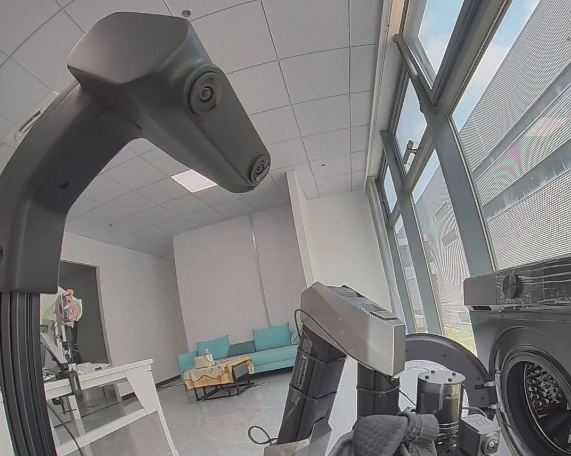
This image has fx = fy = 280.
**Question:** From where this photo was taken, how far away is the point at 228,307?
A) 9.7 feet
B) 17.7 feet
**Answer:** B

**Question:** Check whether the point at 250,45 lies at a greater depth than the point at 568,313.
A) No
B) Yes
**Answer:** B

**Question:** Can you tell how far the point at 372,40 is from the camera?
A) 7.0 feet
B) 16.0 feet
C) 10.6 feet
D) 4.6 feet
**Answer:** A

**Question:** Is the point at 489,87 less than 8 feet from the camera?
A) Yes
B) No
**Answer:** A

